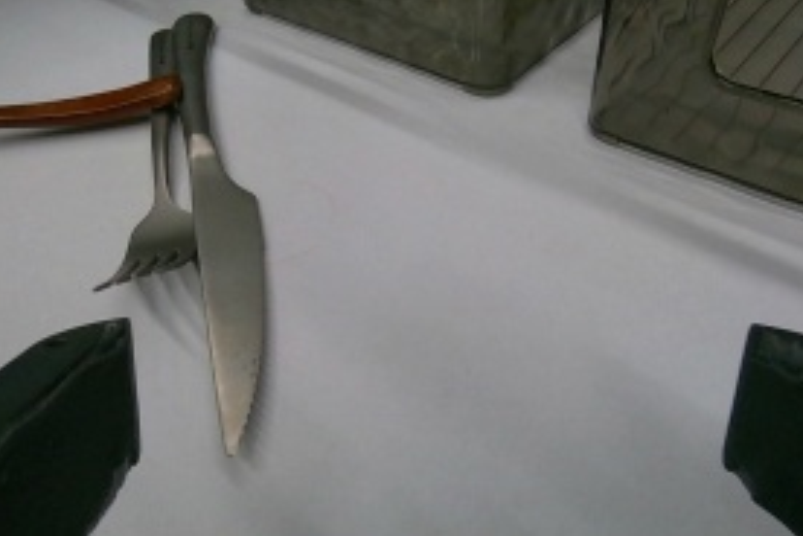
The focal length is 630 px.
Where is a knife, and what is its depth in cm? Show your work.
Pixel: (222, 202)
Endpoints: (195, 237), (261, 229)
Size in the image = sqrt((261 - 195)^2 + (237 - 229)^2) = 66 px
Actual size ≈ 2.1 cm
Depth = focal length * actual size / size in the image = 630 * 2.1 / 66 = 20.0 cm
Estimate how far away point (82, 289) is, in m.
0.193
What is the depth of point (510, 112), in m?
0.226
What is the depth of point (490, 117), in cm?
22.5
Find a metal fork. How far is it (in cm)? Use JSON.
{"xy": [164, 237], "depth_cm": 20.1}
